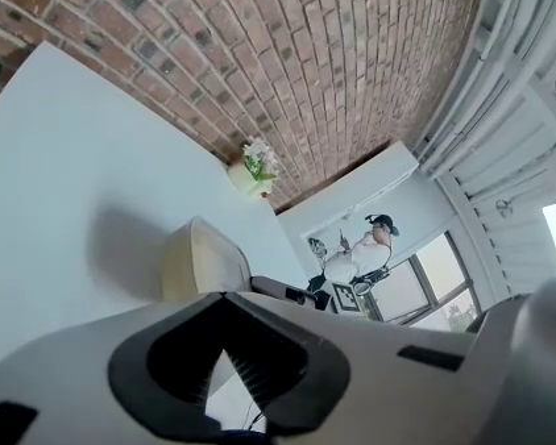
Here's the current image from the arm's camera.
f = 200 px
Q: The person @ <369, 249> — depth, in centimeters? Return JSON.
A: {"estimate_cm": 169.9}
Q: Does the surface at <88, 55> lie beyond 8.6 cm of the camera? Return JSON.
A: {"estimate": true}
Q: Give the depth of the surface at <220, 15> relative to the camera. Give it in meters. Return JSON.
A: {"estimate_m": 0.277}
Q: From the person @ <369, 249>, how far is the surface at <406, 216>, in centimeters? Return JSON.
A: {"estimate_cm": 114.6}
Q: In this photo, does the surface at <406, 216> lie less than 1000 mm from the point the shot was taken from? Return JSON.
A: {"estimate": false}
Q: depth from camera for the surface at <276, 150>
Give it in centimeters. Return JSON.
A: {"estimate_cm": 89.2}
